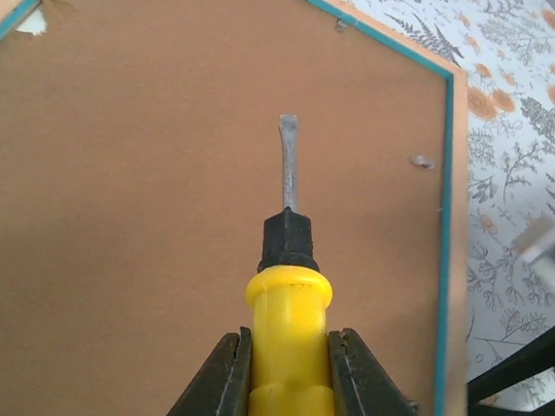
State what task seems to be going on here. A gripper is holding a screwdriver over a framed brown board, perhaps to work on it.
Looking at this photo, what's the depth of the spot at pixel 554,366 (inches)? Roughly 9.6 inches.
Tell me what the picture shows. Black gripper fingers hold a yellow-and-black screwdriver above a brown board with a teal-edged wooden frame, lying on a floral-patterned surface.
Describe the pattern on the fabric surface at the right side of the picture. It has a pale background printed with grey leafy sprigs and orange-tan flowers or spots.
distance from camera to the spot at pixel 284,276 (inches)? Roughly 3.7 inches.
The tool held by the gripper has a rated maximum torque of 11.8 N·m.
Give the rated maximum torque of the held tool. The rated maximum torque is 11.8 N·m.
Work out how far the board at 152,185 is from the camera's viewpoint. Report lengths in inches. Roughly 9.7 inches.
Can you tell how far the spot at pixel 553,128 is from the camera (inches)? Roughly 18.3 inches.
